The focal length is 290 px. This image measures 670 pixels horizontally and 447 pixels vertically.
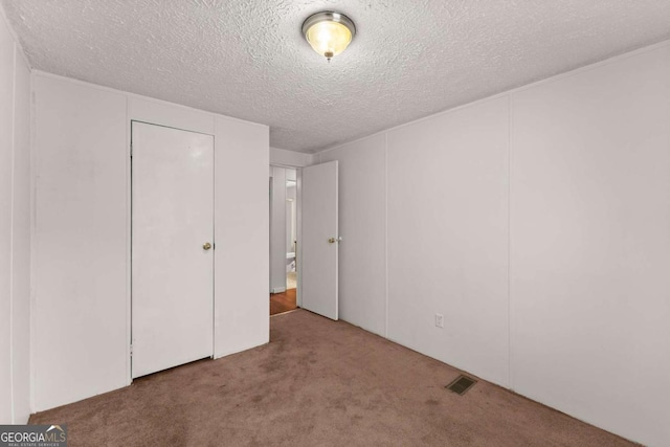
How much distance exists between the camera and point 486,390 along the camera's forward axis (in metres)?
2.28

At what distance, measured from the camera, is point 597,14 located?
4.76 feet

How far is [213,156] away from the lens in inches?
109

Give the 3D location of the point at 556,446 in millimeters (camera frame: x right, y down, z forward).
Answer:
(1309, 1318, 1716)

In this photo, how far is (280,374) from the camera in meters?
2.52

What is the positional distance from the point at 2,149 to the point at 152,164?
3.35 feet

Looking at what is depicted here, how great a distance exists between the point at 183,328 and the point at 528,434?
2.72 meters

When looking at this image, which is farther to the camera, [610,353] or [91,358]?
[91,358]

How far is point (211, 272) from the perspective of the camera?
2.78 metres

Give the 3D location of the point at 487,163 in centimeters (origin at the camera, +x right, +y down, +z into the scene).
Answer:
(128, -50, 245)

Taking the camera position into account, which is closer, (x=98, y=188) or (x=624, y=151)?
(x=624, y=151)

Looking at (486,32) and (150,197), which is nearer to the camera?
(486,32)

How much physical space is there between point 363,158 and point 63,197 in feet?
9.21

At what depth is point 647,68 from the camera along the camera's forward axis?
173cm

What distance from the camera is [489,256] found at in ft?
8.00

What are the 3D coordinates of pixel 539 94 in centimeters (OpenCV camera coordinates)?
(151, -95, 215)

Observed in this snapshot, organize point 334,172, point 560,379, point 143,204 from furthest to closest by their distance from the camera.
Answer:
point 334,172 → point 143,204 → point 560,379

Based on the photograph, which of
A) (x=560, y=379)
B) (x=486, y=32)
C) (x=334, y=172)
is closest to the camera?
(x=486, y=32)

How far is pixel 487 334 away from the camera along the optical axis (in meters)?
2.44

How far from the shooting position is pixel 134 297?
238cm

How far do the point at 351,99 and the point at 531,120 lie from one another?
140 centimetres

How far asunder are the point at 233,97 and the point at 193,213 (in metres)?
1.08

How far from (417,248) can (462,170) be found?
879 mm
